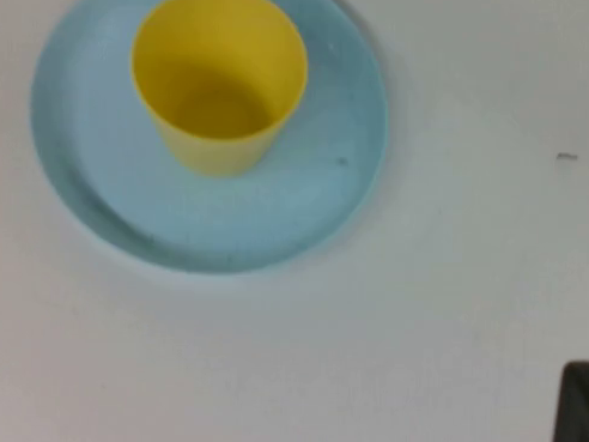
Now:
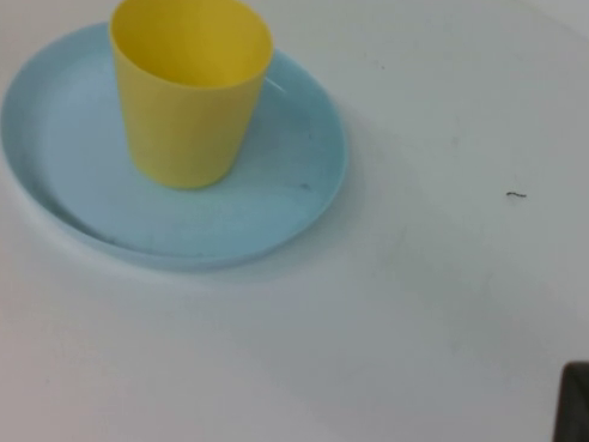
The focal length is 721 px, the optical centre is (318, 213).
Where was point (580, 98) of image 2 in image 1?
out of view
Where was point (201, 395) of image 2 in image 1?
[240, 396]
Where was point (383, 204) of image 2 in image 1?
[424, 177]
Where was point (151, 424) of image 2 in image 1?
[197, 424]
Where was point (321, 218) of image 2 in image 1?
[358, 198]
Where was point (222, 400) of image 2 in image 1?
[258, 400]
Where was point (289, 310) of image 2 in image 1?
[321, 306]
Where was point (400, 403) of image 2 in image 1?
[419, 398]
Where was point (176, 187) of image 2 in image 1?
[214, 172]
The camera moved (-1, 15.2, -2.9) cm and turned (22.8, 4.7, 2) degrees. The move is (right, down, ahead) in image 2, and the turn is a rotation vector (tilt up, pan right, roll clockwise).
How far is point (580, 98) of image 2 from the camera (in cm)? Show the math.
Match in image 1: out of view, so can't triangulate
Estimated depth ≈ 54.7 cm
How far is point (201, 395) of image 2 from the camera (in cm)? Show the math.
Match in image 1: (240, 396)
Lens distortion: small
Corrected for the turn = (240, 396) rotated by (-22.8, -4.7, -2) degrees = (169, 768)
Parallax in y = 768 - 395 = 373 px
Pixels from centre = 768 - 213 = 555 px
Depth = (focal length × move down - pixels from centre × move ahead) / parallax = (721 × 15.2 - 555 × (-2.9)) / 373 = (10959.2 - (-1609.5)) / 373 = 12568.7 / 373 = 33.7 cm
